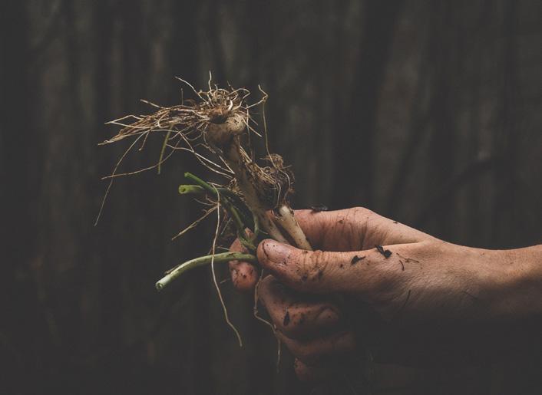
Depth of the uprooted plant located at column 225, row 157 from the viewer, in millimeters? Maybe 315 millimeters.
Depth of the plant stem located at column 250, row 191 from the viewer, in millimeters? Maybe 330 millimeters.
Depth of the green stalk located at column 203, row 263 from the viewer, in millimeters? Maybe 308 millimeters.
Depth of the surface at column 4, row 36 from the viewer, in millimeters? Maybe 489 millimeters.
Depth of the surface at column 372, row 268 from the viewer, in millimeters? Maybe 302 millimeters.
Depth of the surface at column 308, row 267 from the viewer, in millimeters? Maybe 306 millimeters.
